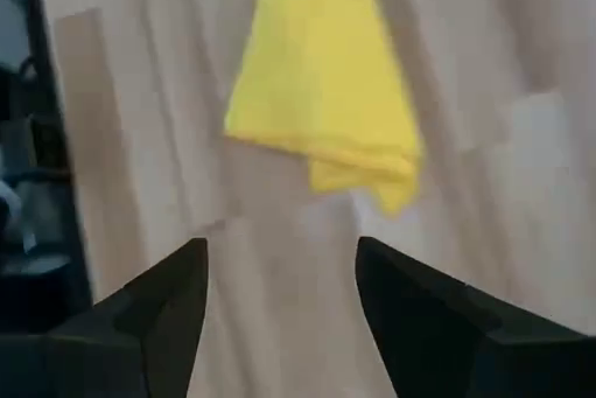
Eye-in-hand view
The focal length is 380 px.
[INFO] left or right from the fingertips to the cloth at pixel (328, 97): right
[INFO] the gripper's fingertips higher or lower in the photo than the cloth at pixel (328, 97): lower
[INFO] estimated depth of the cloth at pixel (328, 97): 29 cm
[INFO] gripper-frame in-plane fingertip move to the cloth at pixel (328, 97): 5 cm right, 2 cm up
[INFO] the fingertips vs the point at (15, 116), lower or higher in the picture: lower
